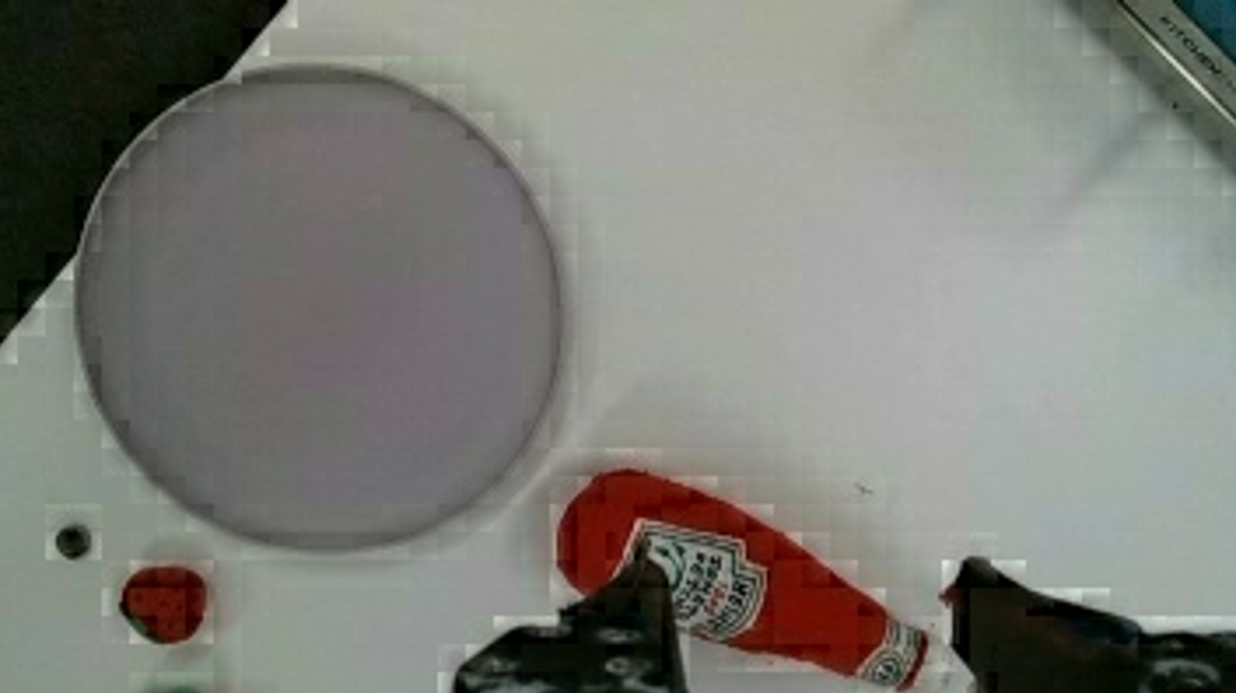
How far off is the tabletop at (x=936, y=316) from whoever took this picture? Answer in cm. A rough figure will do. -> It's about 57 cm away.
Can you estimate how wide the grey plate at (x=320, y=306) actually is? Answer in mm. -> Just about 236 mm.
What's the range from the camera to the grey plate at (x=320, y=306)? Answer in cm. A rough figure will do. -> Looks like 54 cm.
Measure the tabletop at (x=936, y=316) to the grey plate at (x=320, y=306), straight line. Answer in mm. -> Approximately 319 mm.
